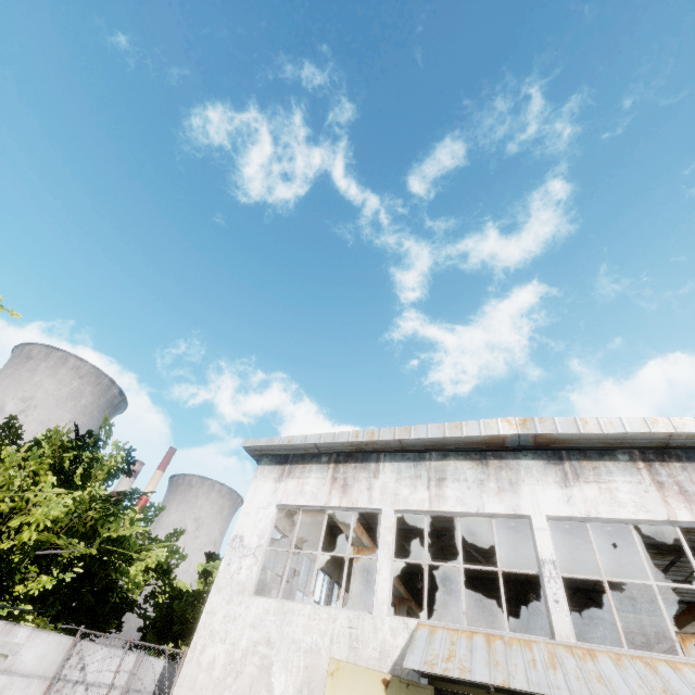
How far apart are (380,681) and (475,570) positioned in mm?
15519

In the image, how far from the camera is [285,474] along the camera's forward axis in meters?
12.6

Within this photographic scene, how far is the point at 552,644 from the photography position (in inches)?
288

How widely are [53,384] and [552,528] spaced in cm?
8484

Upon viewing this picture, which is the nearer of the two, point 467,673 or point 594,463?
point 467,673

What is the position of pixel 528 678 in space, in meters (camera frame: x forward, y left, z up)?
(6.29, -3.27, -5.98)

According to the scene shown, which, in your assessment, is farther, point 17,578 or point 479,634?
point 17,578

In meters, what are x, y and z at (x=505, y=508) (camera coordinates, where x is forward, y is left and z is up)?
(9.61, -4.37, -4.46)

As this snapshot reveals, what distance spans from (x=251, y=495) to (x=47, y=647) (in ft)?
22.2

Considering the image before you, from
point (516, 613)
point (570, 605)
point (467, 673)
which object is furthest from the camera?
point (516, 613)

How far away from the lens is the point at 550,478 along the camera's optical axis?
9.82 meters

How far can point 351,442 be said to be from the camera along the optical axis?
12078 millimetres

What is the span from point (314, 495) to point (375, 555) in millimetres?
4770

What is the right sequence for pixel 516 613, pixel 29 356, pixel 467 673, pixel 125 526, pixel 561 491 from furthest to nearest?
pixel 29 356, pixel 516 613, pixel 125 526, pixel 561 491, pixel 467 673

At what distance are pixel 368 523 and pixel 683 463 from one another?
12.5m

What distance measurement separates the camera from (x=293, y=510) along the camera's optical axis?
48.7 ft

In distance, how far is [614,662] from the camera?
6.68m

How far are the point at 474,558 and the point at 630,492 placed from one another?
11.9 metres

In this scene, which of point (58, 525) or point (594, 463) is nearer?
point (594, 463)

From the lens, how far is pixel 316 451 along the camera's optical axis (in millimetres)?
12844

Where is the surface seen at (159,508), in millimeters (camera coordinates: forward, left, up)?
(18219, 9878, -8455)

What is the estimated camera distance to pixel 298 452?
1309 cm

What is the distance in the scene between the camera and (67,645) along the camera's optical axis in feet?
34.9
